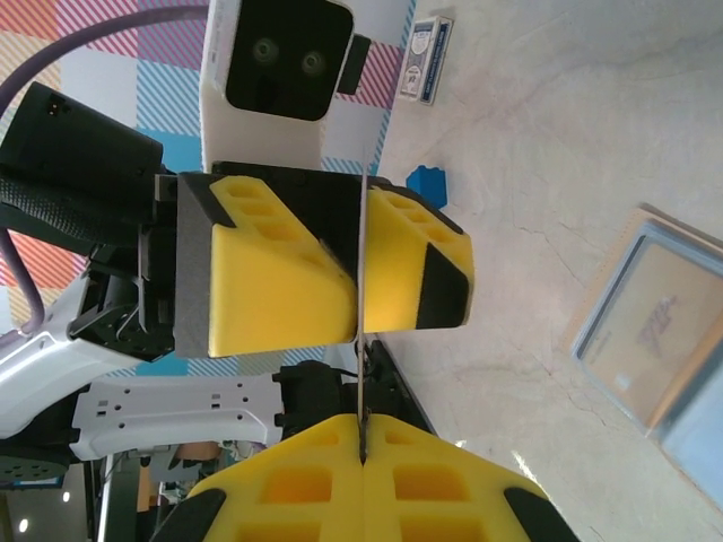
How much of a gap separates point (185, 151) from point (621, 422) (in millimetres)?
605

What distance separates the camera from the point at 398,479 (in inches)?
2.75

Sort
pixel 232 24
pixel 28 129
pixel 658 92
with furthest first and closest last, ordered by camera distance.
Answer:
pixel 658 92 → pixel 28 129 → pixel 232 24

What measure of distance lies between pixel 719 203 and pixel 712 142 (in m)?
0.03

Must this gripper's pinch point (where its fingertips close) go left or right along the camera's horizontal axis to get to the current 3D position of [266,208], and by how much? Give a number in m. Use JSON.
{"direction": "left", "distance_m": 0.027}

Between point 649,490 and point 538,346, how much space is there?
0.11 meters

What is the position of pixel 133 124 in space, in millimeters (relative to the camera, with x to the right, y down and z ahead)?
(-301, -200, 596)

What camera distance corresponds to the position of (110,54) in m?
0.55

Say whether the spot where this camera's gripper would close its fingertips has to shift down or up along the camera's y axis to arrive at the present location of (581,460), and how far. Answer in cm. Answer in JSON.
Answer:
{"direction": "down", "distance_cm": 8.6}

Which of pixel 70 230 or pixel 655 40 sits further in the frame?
pixel 655 40

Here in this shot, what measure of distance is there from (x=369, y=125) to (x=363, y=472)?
67.6cm

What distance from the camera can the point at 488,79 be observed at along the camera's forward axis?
0.41 m

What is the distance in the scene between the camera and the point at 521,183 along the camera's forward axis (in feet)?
1.17

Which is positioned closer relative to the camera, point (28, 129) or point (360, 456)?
point (360, 456)

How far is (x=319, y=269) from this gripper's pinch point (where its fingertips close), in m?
0.04

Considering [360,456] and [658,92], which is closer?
[360,456]

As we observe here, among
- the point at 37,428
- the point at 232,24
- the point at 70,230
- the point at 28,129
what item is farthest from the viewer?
the point at 37,428

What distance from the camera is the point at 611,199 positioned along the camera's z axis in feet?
0.91

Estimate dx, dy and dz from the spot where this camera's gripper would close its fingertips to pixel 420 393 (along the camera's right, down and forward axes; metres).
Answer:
(0.070, 0.100, 0.401)

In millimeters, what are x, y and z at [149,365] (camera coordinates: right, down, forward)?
(-319, 143, 681)

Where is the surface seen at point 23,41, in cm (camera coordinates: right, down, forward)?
(-39.3, -27.3, 52.0)

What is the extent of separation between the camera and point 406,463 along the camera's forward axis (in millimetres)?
70

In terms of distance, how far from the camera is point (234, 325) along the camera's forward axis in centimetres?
11.0

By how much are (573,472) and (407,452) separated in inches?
10.81

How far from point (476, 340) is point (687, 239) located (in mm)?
203

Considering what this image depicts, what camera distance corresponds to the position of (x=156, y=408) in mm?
432

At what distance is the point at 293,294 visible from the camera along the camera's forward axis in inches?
4.19
